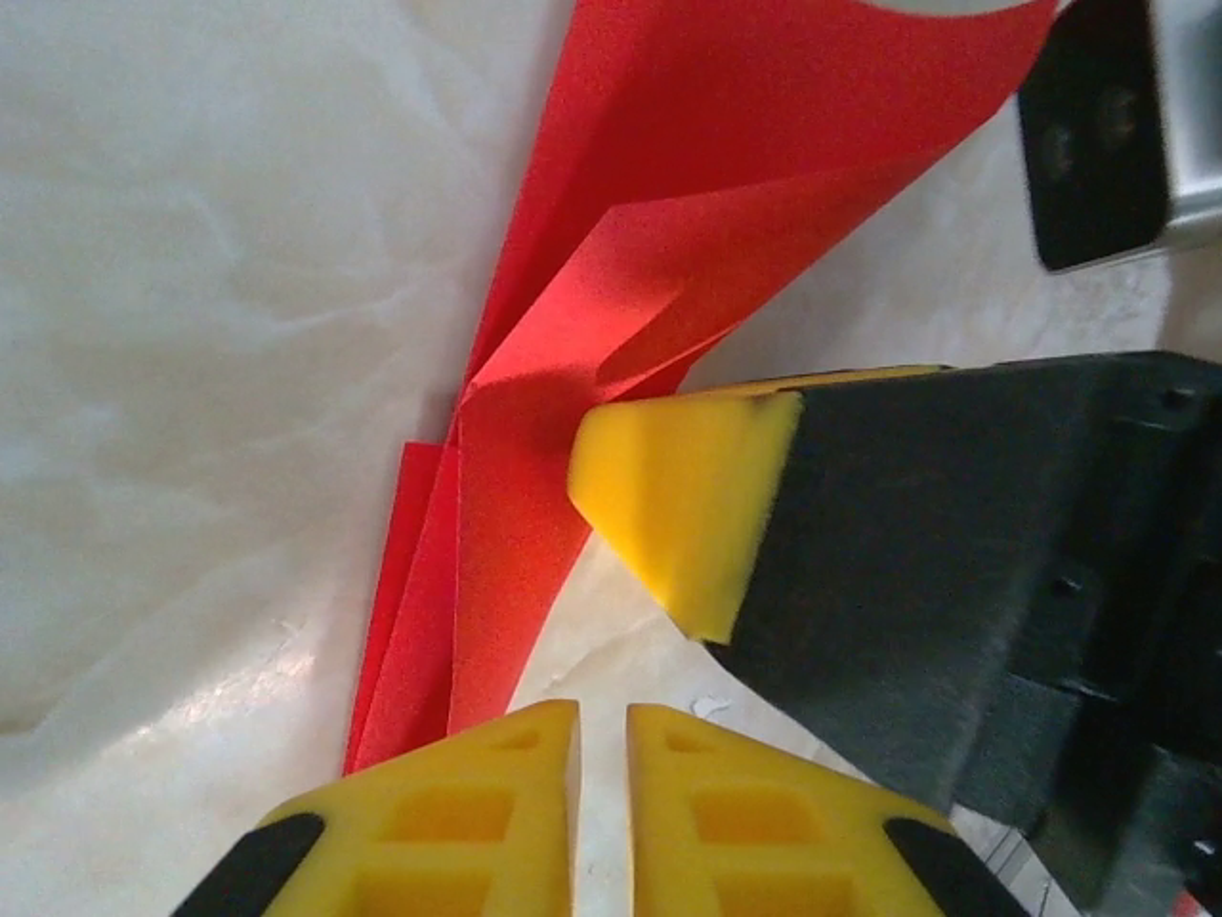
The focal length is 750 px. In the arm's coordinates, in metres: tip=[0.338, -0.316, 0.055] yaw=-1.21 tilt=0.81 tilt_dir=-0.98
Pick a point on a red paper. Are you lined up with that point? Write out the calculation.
Red paper: pixel (722, 138)
Spot straight below the gripper: (438, 634)
Gap right in the image ≈ 0.060 m
Gap up in the image ≈ 0.078 m
Image right, in the arm's axes = (cos(yaw), sin(yaw)) = (cos(-1.21), sin(-1.21)) = (0.353, -0.936)
Image up, in the arm's axes = (-sin(yaw), cos(yaw)) = (0.936, 0.353)
Move = gap right × image right + gap up × image up = 0.060 × (0.353, -0.936) + 0.078 × (0.936, 0.353) = (0.094, -0.029) m
Target = tip + move = (0.338, -0.316) + (0.094, -0.029) = (0.432, -0.345) m
Distance to move = √(0.094² + (-0.029)²) = 0.098 m
Lined up (within 0.02 m)? 0.098 ≥ 0.02, so no
